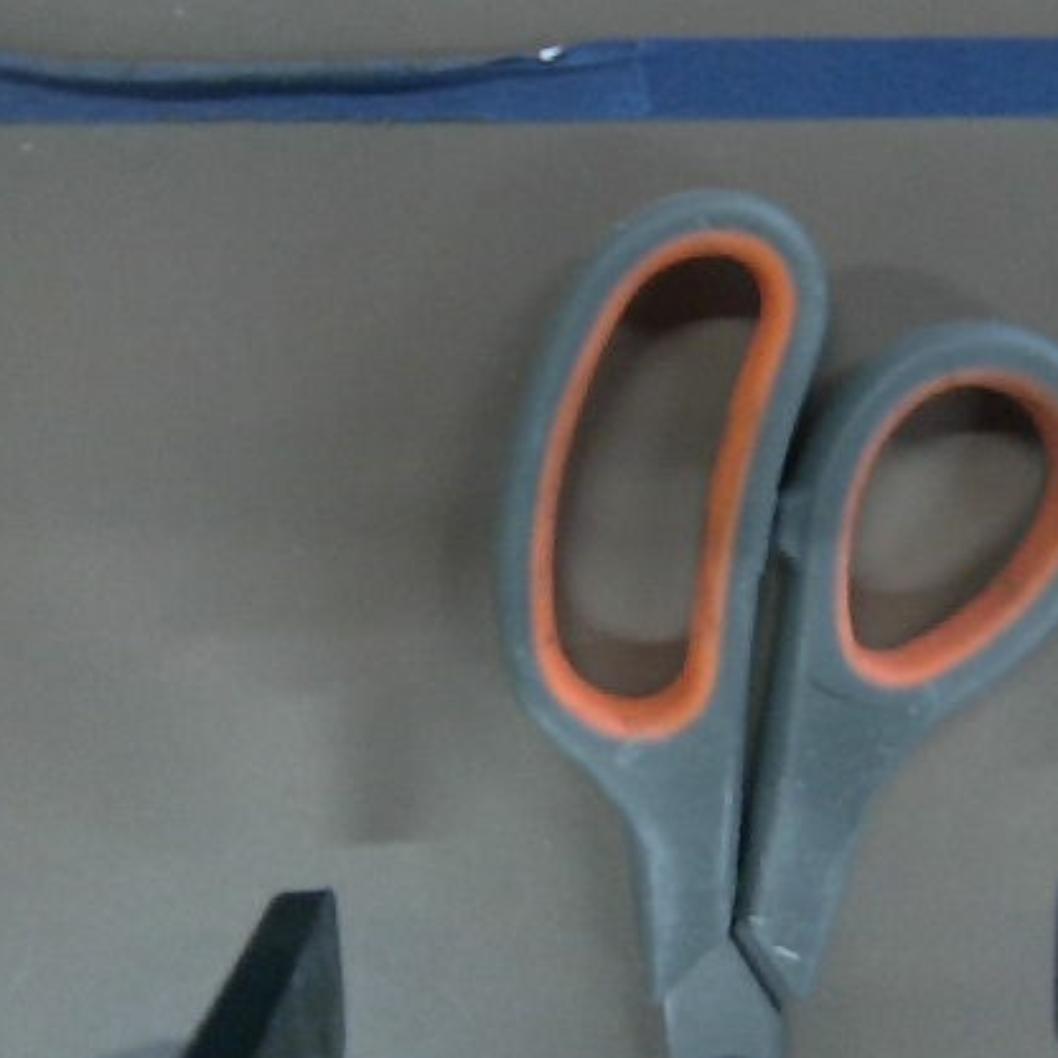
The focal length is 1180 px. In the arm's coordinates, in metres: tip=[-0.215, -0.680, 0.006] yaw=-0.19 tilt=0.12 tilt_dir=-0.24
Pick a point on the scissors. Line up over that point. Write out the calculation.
Scissors: pixel (751, 835)
Where the gripper would land: (691, 907)
Offset right in the picture ≈ 0.008 m
Offset up in the picture ≈ 0.011 m
Picture right, in the arm's axes = (cos(yaw), sin(yaw)) = (cos(-0.19), sin(-0.19)) = (0.982, -0.189)
Picture up, in the arm's axes = (-sin(yaw), cos(yaw)) = (0.189, 0.982)
Move = offset right · picture right + offset up · picture up = 0.008 · (0.982, -0.189) + 0.011 · (0.189, 0.982) = (0.010, 0.009) m
Goal = tip + move = (-0.215, -0.680) + (0.010, 0.009) = (-0.205, -0.671) m
Distance to move = √(0.010² + 0.009²) = 0.013 m
Already lined up (within 0.02 m)? 0.013 < 0.02, so yes
